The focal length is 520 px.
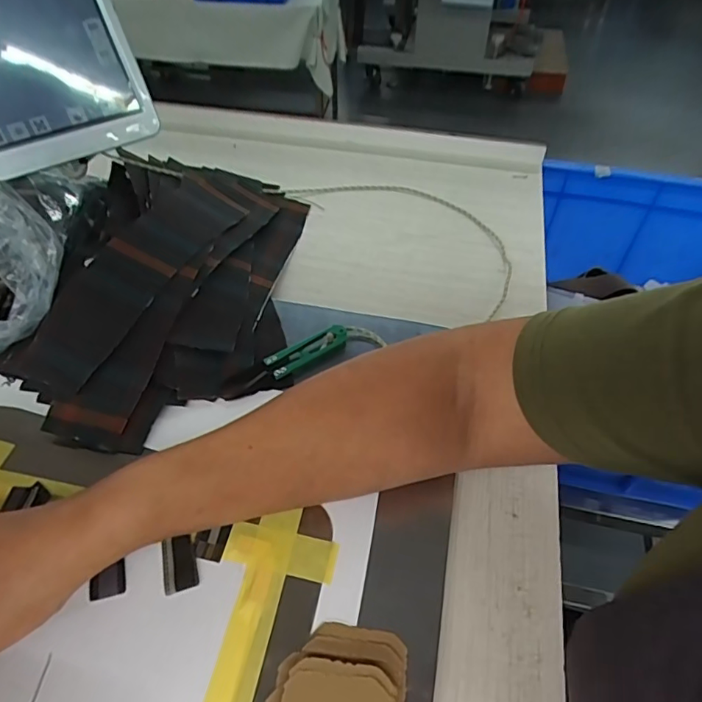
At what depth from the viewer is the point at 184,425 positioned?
372mm

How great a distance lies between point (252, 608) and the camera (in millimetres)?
293

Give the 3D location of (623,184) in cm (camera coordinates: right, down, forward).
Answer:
(34.4, -21.0, 65.5)

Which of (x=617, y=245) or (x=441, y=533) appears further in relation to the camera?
(x=617, y=245)

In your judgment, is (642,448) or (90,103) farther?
(90,103)

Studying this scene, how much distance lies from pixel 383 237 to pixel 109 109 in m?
0.28

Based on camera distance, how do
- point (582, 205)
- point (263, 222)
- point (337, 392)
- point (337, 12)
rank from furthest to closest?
1. point (337, 12)
2. point (582, 205)
3. point (263, 222)
4. point (337, 392)

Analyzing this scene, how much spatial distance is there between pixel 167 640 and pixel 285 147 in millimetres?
574

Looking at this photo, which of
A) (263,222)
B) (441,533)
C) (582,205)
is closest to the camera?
(441,533)

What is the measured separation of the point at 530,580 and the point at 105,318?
343mm

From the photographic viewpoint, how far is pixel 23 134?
42.9 cm

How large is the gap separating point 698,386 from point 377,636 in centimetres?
20.4

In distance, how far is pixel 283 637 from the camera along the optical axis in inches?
12.65

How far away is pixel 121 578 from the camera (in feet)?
0.98

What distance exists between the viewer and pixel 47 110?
0.43 m

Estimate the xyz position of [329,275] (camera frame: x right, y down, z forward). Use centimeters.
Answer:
(-2.1, -7.2, 49.5)

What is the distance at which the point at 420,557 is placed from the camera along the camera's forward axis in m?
0.38

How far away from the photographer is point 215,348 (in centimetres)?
39.7

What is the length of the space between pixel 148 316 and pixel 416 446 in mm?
227

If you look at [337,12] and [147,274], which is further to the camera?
[337,12]

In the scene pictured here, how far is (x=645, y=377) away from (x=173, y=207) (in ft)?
1.34

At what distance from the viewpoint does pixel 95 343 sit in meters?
0.38

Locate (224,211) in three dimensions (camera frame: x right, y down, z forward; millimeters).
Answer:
(-123, -135, 504)
